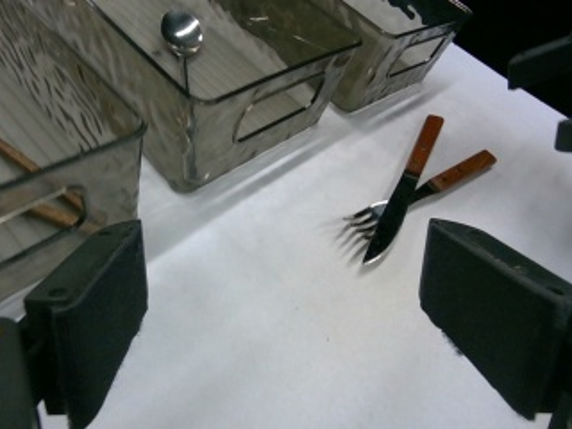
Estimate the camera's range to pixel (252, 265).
~231 millimetres
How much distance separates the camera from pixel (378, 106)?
~379 millimetres
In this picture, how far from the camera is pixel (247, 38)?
~357 millimetres
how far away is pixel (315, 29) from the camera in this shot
~297 millimetres
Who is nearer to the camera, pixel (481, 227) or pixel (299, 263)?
pixel (299, 263)
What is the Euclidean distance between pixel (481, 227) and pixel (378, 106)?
~145 millimetres
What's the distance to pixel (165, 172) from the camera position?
~239 millimetres
